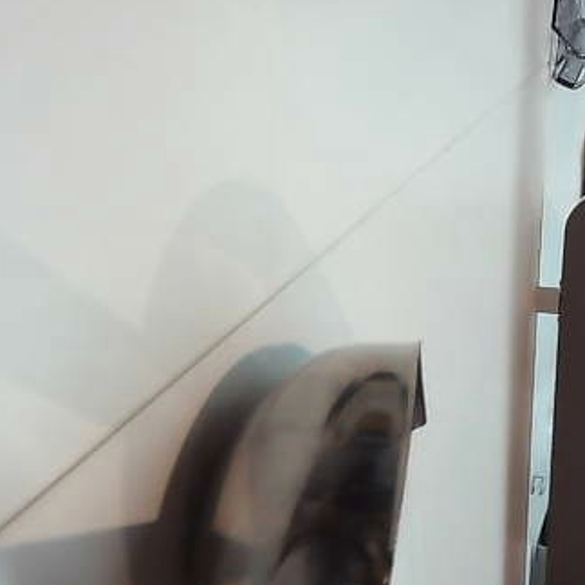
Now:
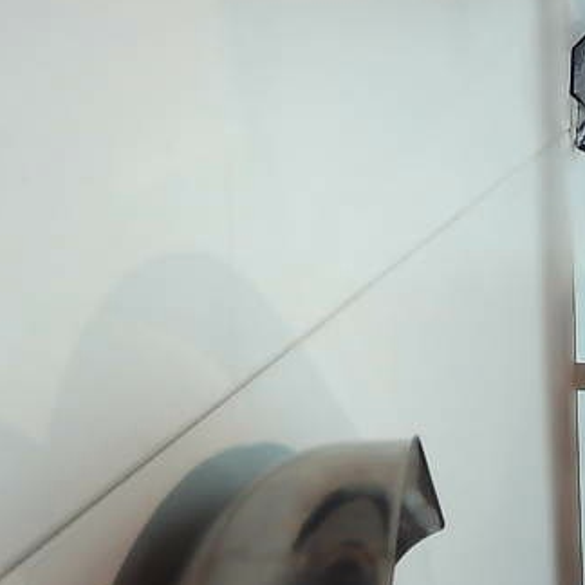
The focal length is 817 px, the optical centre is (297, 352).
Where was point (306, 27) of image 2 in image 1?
out of view
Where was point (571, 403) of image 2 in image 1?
[530, 325]
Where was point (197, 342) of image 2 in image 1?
[244, 257]
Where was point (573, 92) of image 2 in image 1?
[554, 26]
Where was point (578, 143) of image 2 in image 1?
[556, 76]
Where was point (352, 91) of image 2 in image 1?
[369, 32]
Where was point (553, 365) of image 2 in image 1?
[518, 289]
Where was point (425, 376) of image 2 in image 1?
[413, 293]
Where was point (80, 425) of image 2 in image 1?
[162, 322]
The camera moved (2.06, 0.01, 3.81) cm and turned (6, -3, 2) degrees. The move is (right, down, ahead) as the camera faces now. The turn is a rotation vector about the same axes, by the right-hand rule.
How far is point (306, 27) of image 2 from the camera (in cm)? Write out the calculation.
Match in image 1: out of view, so can't triangulate
Depth ≈ 23.9 cm
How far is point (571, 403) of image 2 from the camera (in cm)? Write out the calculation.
Match in image 1: (530, 325)
Lens distortion: small
With the camera's turn undone = (530, 325) rotated by (-6, 3, -2) degrees = (578, 402)
Disparity in x = 578 - 571 = 7 px, too small to triangulate
Depth ≈ 66.9 cm
